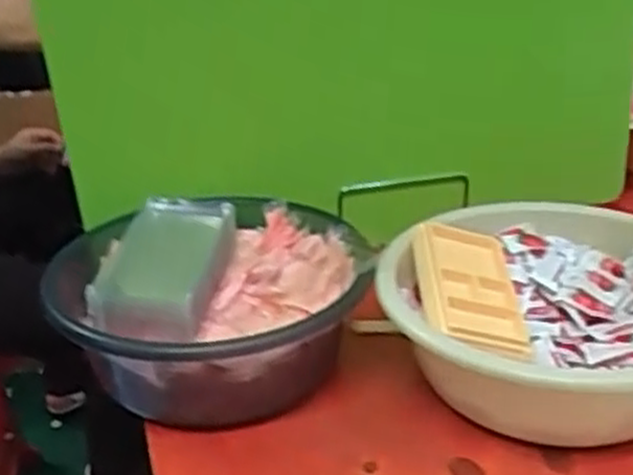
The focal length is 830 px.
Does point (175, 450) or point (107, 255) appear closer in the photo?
point (175, 450)

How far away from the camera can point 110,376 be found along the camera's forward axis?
2.111 ft

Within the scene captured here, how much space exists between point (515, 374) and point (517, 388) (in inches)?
0.64

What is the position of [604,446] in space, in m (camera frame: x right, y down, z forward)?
(0.213, 0.155, 0.607)

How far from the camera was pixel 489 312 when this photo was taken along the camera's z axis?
0.646m

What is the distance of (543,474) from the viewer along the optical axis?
0.586 metres

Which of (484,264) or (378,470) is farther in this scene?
(484,264)

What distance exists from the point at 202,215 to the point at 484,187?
371 millimetres

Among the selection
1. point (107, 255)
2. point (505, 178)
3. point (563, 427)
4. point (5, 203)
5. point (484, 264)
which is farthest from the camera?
point (5, 203)

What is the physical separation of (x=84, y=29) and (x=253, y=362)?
0.943ft

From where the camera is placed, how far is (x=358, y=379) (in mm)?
723

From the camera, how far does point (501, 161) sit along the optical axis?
0.890m

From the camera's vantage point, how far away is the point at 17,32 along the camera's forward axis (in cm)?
113.4

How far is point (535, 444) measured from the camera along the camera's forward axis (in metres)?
0.614

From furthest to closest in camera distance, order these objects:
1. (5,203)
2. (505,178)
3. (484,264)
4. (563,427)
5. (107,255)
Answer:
1. (5,203)
2. (505,178)
3. (107,255)
4. (484,264)
5. (563,427)

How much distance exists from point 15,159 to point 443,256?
109.6 cm

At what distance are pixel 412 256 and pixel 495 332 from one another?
116 mm

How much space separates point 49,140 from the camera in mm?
1487

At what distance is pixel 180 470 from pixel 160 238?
0.876 ft

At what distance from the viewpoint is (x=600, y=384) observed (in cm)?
53.6

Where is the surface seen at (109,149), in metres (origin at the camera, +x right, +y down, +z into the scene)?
(-0.178, -0.076, 0.719)

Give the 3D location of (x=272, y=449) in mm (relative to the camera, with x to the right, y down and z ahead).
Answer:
(-33, 161, 629)

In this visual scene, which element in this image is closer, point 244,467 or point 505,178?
point 244,467
